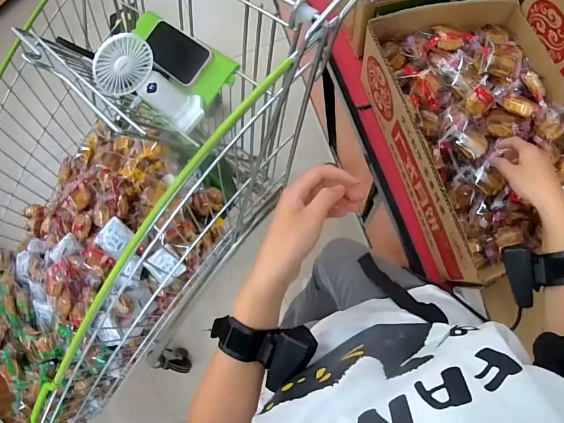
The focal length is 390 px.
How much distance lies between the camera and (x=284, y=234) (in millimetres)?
351

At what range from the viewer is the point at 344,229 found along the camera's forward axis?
1.34m

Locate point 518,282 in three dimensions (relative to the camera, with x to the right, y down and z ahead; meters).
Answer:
(0.255, 0.075, 0.364)

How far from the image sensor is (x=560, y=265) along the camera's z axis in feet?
1.06

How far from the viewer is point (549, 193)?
0.34 metres

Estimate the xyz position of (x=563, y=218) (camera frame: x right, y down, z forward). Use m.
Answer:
(0.284, 0.002, 0.325)

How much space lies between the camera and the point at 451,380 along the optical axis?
20.3cm

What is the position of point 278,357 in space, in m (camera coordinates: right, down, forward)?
(-0.007, 0.135, 0.350)

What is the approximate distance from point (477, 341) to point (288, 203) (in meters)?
0.20

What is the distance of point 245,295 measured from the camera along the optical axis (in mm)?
355

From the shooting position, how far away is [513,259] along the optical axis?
0.37 m

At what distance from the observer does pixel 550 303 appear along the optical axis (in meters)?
0.33

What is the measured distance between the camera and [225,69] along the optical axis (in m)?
0.61
